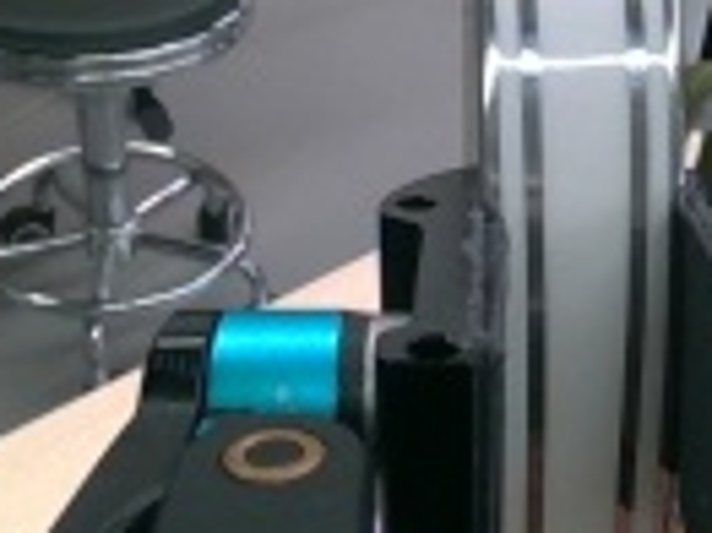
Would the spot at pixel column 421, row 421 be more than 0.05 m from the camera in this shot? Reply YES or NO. YES
